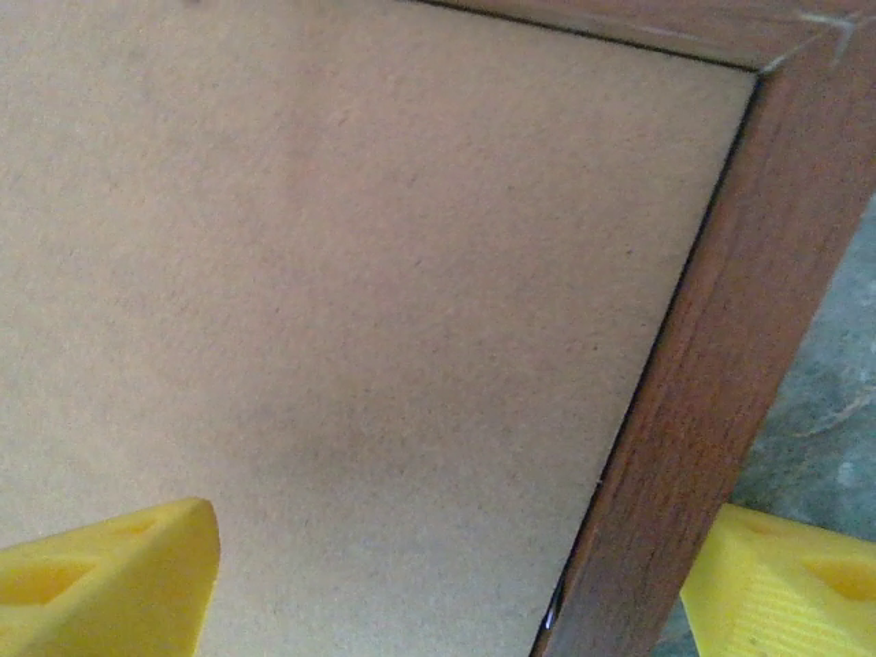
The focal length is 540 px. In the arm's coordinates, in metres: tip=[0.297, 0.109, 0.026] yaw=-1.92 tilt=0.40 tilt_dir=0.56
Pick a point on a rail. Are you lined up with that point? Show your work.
Rail: pixel (712, 356)
Going straight down, the gripper lands at: (464, 493)
Offset right in the image ≈ 0.040 m
Offset up in the image ≈ 0.033 m
Image right, in the arm's axes = (cos(yaw), sin(yaw)) = (cos(-1.92), sin(-1.92)) = (-0.342, -0.940)
Image up, in the arm's axes = (-sin(yaw), cos(yaw)) = (0.940, -0.342)
Move = offset right * image right + offset up * image up = 0.040 * (-0.342, -0.940) + 0.033 * (0.940, -0.342) = (0.017, -0.049) m
Goal = tip + move = (0.297, 0.109) + (0.017, -0.049) = (0.314, 0.060) m
Distance to move = sqrt(0.017^2 + (-0.049)^2) = 0.052 m
Lined up (within 0.02 m)? 0.052 >= 0.02, so no
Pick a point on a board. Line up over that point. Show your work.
Board: pixel (344, 274)
Going straight down, the gripper lands at: (464, 493)
Offset right in the image ≈ -0.024 m
Offset up in the image ≈ 0.041 m
Image right, in the arm's axes = (cos(yaw), sin(yaw)) = (cos(-1.92), sin(-1.92)) = (-0.342, -0.940)
Image up, in the arm's axes = (-sin(yaw), cos(yaw)) = (0.940, -0.342)
Move = offset right * image right + offset up * image up = -0.024 * (-0.342, -0.940) + 0.041 * (0.940, -0.342) = (0.047, 0.009) m
Goal = tip + move = (0.297, 0.109) + (0.047, 0.009) = (0.344, 0.118) m
Distance to move = sqrt(0.047^2 + 0.009^2) = 0.048 m
Lined up already (within 0.02 m)? 0.048 >= 0.02, so no
